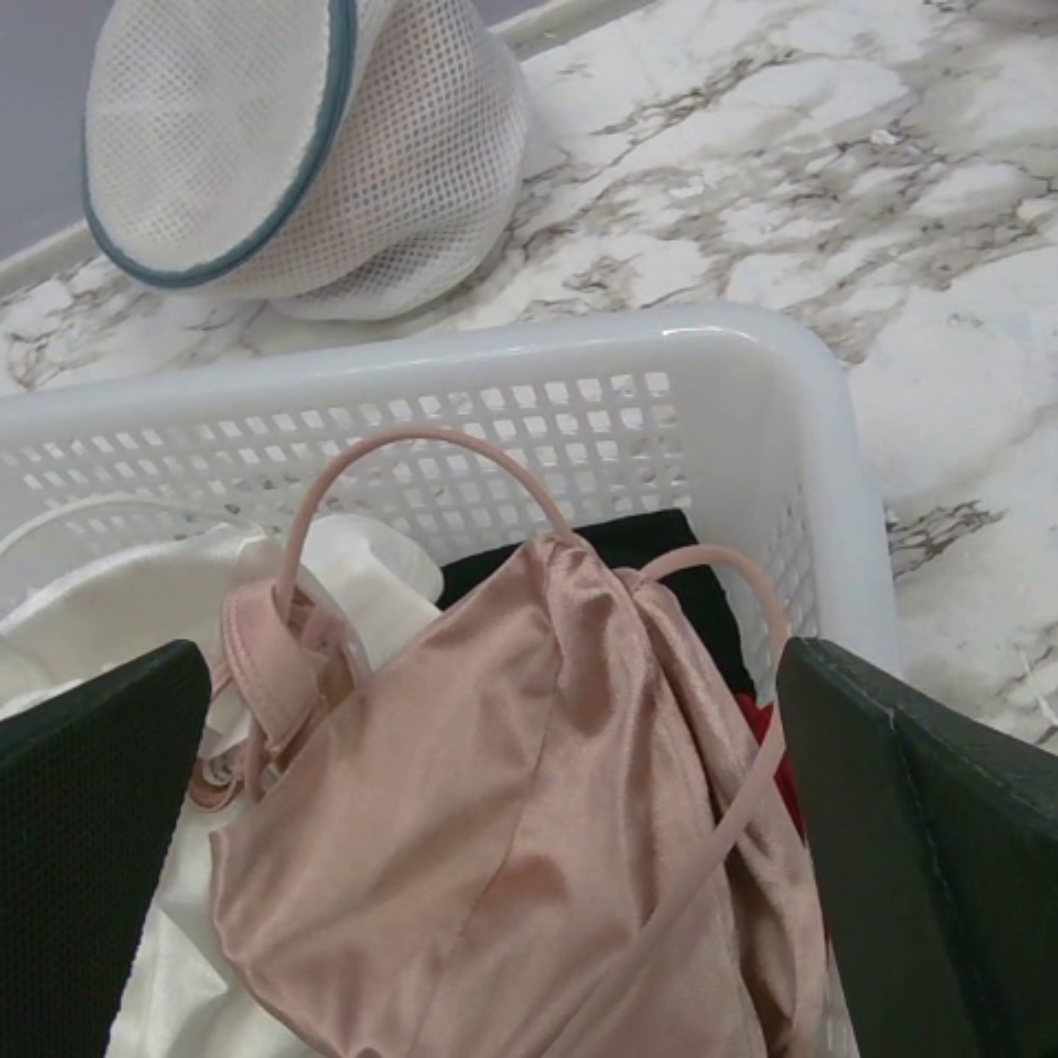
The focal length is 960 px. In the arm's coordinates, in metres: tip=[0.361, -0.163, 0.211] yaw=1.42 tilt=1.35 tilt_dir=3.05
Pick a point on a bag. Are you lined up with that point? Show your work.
Bag: pixel (468, 865)
Where the gripper would land if lowered straight down: (598, 778)
Gap right in the image ≈ -0.034 m
Gap up in the image ≈ -0.017 m
Image right, in the arm's axes = (cos(yaw), sin(yaw)) = (cos(1.42), sin(1.42)) = (0.150, 0.989)
Image up, in the arm's axes = (-sin(yaw), cos(yaw)) = (-0.989, 0.150)
Move = gap right * image right + gap up * image up = -0.034 * (0.150, 0.989) + (-0.017) * (-0.989, 0.150) = (0.012, -0.036) m
Goal = tip + move = (0.361, -0.163) + (0.012, -0.036) = (0.373, -0.199) m
Length of the move = sqrt(0.012^2 + (-0.036)^2) = 0.038 m
Lined up (within 0.02 m)? 0.038 >= 0.02, so no
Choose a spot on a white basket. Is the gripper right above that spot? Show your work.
White basket: pixel (675, 406)
Where the gripper would land if lowered straight down: (598, 778)
Gap right in the image ≈ 0.023 m
Gap up in the image ≈ 0.118 m
Image right, in the arm's axes = (cos(yaw), sin(yaw)) = (cos(1.42), sin(1.42)) = (0.150, 0.989)
Image up, in the arm's axes = (-sin(yaw), cos(yaw)) = (-0.989, 0.150)
Move = gap right * image right + gap up * image up = 0.023 * (0.150, 0.989) + 0.118 * (-0.989, 0.150) = (-0.113, 0.040) m
Goal = tip + move = (0.361, -0.163) + (-0.113, 0.040) = (0.248, -0.123) m
Length of the move = sqrt((-0.113)^2 + 0.040^2) = 0.120 m
Lined up (within 0.02 m)? 0.120 >= 0.02, so no
